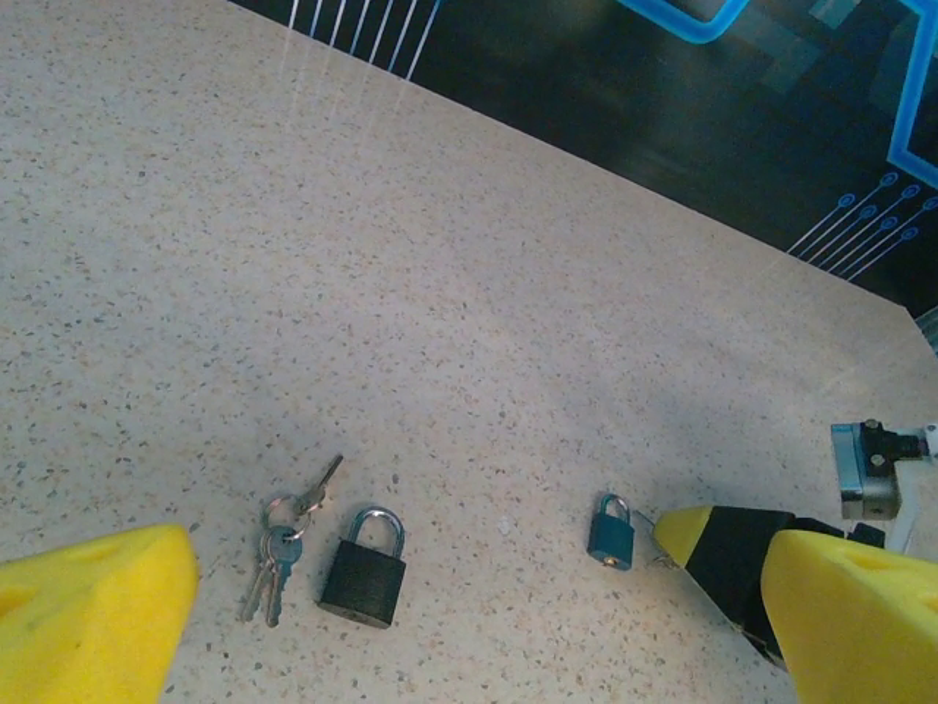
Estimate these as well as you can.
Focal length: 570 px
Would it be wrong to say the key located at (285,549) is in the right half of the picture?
yes

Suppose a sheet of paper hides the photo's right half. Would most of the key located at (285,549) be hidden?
no

